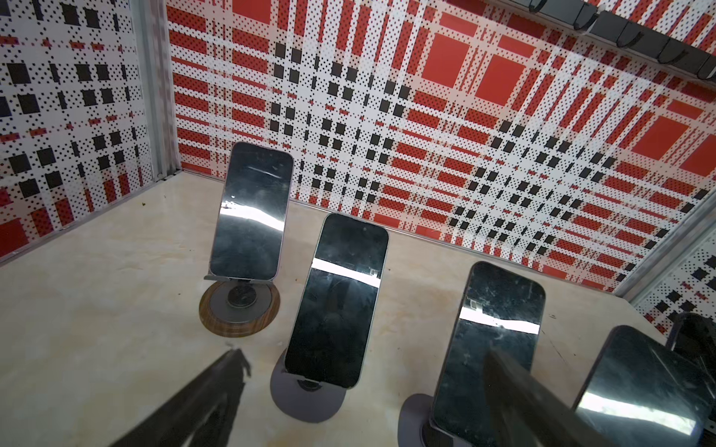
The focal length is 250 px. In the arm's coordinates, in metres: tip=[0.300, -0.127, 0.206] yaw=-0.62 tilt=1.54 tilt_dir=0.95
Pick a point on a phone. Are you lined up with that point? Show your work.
Phone: at (334, 319)
Where the gripper would land if lowered vertically: below the image
Offset right in the image ≈ 0.005 m
Offset up in the image ≈ 0.109 m
Image right, in the arm's axes = (cos(yaw), sin(yaw)) = (cos(-0.62), sin(-0.62)) = (0.814, -0.581)
Image up, in the arm's axes = (-sin(yaw), cos(yaw)) = (0.581, 0.814)
Move = offset right × image right + offset up × image up = 0.005 × (0.814, -0.581) + 0.109 × (0.581, 0.814) = (0.067, 0.086) m
Goal = tip + move = (0.300, -0.127) + (0.067, 0.086) = (0.367, -0.041) m
Length of the move = √(0.067² + 0.086²) = 0.109 m
Lined up (within 0.02 m)? 0.109 ≥ 0.02, so no
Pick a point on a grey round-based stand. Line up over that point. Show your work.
Grey round-based stand: at (307, 399)
Where the gripper would land if lowered vertically: below the image
Offset right in the image ≈ -0.001 m
Offset up in the image ≈ 0.089 m
Image right, in the arm's axes = (cos(yaw), sin(yaw)) = (cos(-0.62), sin(-0.62)) = (0.814, -0.581)
Image up, in the arm's axes = (-sin(yaw), cos(yaw)) = (0.581, 0.814)
Move = offset right × image right + offset up × image up = -0.001 × (0.814, -0.581) + 0.089 × (0.581, 0.814) = (0.051, 0.073) m
Goal = tip + move = (0.300, -0.127) + (0.051, 0.073) = (0.351, -0.054) m
Length of the move = √(0.051² + 0.073²) = 0.089 m
Already lined up (within 0.02 m)? 0.089 ≥ 0.02, so no
